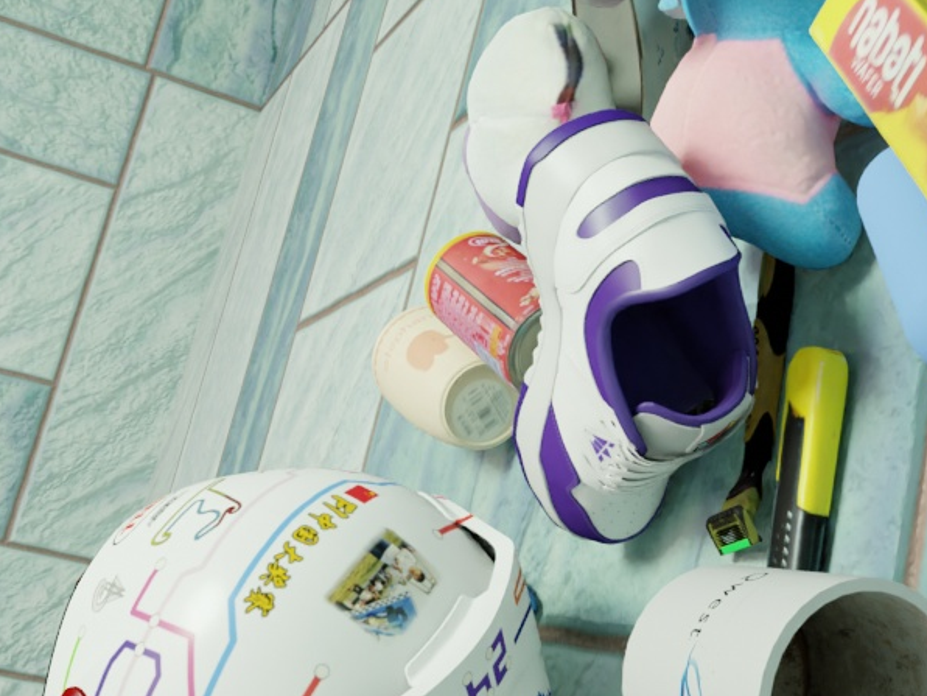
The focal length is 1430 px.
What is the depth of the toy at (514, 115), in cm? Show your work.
Opposite edges: (589, 29), (476, 196)
Actual size across the line of sight ≈ 12.2 cm
Size in pixels = sqrt((589 - 476)^2 + (196 - 29)^2) = 202 px
Depth = focal length * actual size / size in pixels = 1430 * 12.2 / 202 = 86.4 cm
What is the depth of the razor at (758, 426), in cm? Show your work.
Opposite edges: (777, 259), (729, 553)
Actual size across the line of sight ≈ 13.4 cm
Size in pixels = sqrt((777 - 729)^2 + (553 - 259)^2) = 298 px
Depth = focal length * actual size / size in pixels = 1430 * 13.4 / 298 = 64.3 cm
